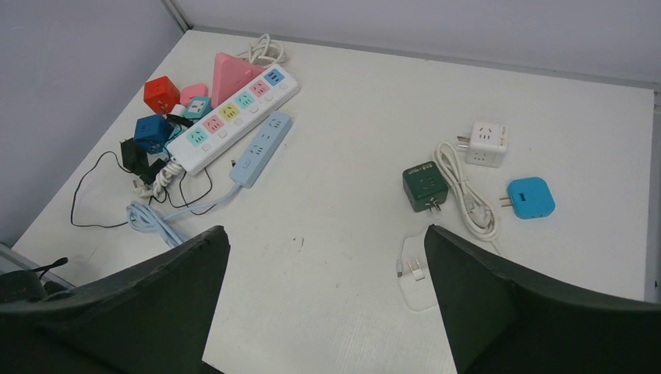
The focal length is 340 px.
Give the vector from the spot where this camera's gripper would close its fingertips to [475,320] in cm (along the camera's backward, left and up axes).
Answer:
(5.1, -4.4, -2.1)

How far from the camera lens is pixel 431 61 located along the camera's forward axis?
2.339 feet

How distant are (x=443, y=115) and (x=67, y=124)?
0.857m

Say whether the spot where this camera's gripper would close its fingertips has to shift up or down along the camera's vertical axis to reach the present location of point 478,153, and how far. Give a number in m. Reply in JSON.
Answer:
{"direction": "up", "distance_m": 0.078}

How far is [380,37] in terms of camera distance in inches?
28.99

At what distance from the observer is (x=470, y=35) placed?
0.644 m

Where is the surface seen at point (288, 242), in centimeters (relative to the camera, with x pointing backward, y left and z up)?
(-58.6, 7.4, -9.2)

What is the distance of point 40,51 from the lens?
704mm

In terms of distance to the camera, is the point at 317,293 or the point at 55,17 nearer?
the point at 317,293

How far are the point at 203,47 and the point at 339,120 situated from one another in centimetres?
48.1

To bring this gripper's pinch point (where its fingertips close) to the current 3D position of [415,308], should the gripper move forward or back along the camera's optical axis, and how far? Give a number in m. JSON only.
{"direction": "forward", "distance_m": 0.338}

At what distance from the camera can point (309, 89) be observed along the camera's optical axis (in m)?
0.746

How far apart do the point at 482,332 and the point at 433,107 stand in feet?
2.029

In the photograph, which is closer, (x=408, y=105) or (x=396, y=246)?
(x=396, y=246)

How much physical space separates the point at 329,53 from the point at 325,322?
23.31 inches

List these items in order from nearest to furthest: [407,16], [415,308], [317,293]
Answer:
[415,308], [317,293], [407,16]

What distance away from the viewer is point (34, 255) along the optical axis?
69.0cm

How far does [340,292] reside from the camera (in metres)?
0.530

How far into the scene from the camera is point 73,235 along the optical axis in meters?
0.692

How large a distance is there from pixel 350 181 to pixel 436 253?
1.594 feet

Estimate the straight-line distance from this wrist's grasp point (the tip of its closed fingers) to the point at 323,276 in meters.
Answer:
0.416

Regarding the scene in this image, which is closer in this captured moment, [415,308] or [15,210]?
[415,308]

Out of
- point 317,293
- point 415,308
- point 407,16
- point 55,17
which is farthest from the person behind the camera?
point 55,17

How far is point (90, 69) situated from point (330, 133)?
61.7 centimetres

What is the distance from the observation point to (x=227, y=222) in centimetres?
63.0

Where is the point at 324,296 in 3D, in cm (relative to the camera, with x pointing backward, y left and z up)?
(-53.2, 1.0, -16.8)

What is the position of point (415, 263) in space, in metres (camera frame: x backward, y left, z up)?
(-0.525, -0.131, -0.115)
